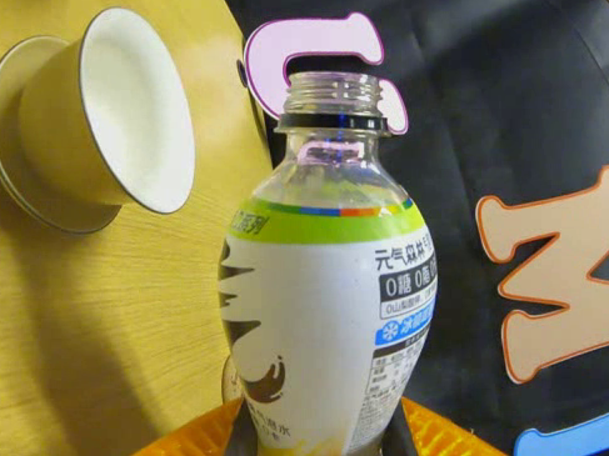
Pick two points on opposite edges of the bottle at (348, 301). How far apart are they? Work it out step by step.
True size ≈ 5.2 cm
Edge pixels: (221, 301), (434, 301)
Size in pixels = 434 - 221 = 213 px
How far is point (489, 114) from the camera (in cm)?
60.9
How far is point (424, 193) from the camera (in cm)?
64.8
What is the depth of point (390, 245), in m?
0.088
